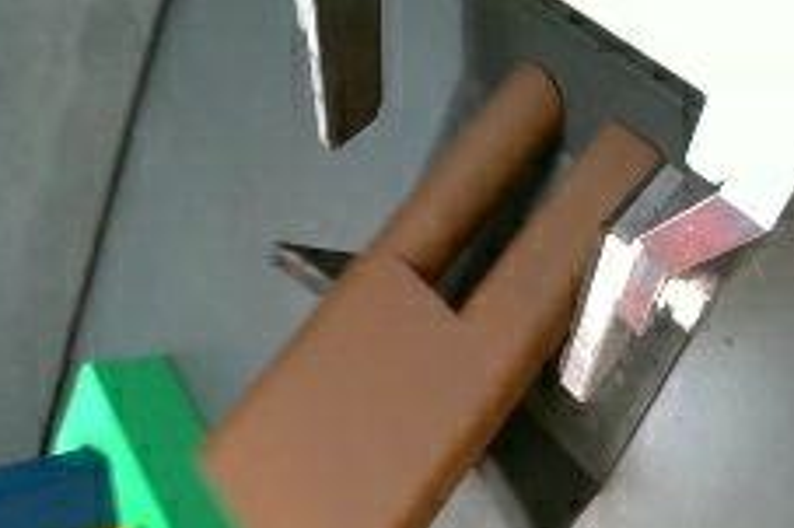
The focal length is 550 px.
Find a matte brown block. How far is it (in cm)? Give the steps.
Pixel: (344, 452)
Edges: (336, 288), (506, 411)
Apparent span = √((506 − 336)² + (411 − 288)²) = 210 px
Real span ≈ 6.0 cm
Depth = focal length × real span / apparent span = 550 × 6.0 / 210 = 15.7 cm
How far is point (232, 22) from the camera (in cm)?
31.2
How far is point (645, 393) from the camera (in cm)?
19.6
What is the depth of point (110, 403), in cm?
29.9
